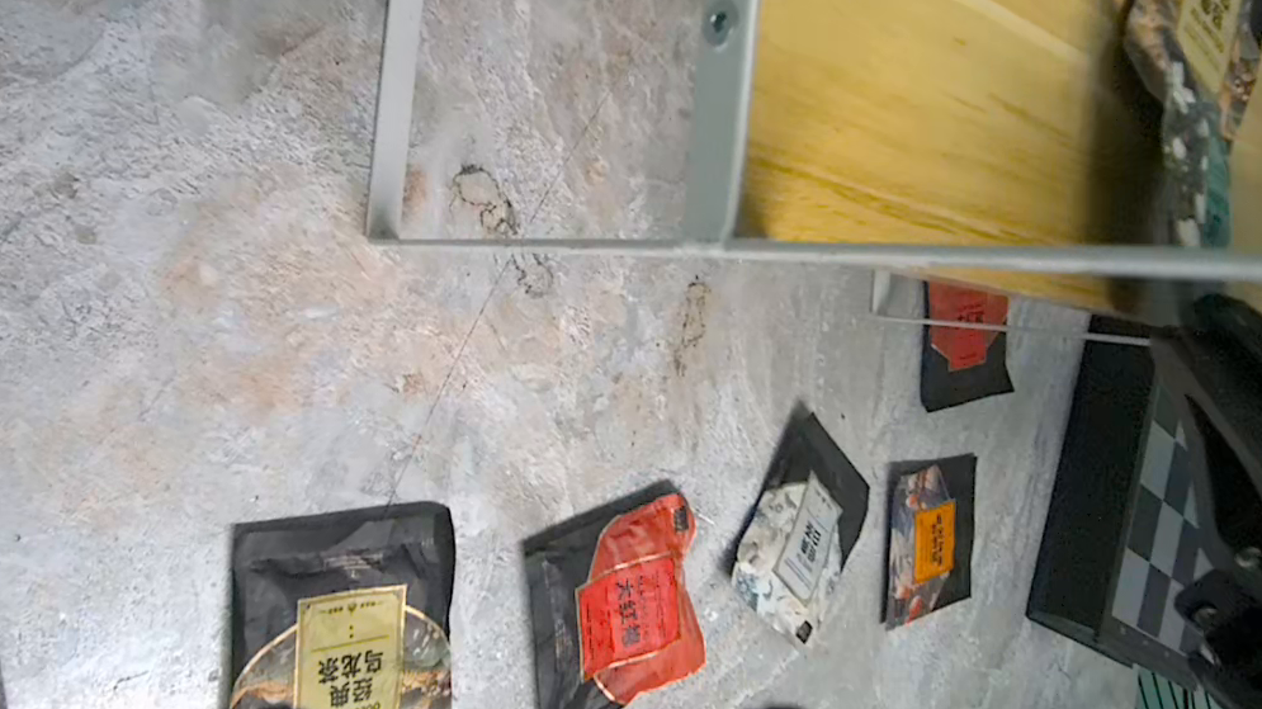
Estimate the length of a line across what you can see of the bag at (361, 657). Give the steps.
Physical size ≈ 7.5 cm
Endpoints: (228, 654), (449, 660)
Size in pixels = √((449 - 228)² + (660 - 654)²) = 221 px
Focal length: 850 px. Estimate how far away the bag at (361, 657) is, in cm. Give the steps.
Distance = focal length × physical size / size in pixels = 850 × 7.5 / 221 = 28.8 cm
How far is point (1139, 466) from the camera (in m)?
0.542
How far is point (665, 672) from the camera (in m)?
0.357
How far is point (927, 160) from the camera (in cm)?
17.8
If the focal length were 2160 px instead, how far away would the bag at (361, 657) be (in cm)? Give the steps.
Distance = focal length × physical size / size in pixels = 2160 × 7.5 / 221 = 73.3 cm
